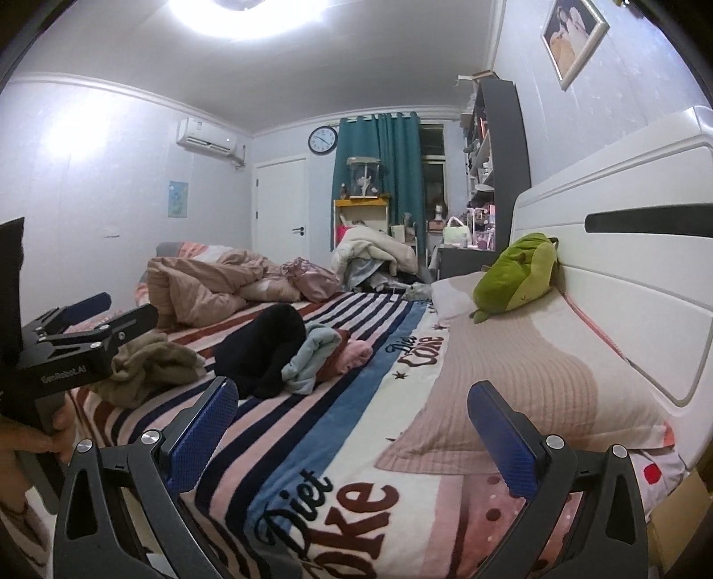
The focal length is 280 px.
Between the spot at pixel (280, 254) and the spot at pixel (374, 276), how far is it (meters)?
1.99 m
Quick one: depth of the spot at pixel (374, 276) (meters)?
2.18 m
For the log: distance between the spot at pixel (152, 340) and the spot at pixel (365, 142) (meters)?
3.30 m
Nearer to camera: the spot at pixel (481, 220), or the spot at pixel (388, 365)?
the spot at pixel (388, 365)
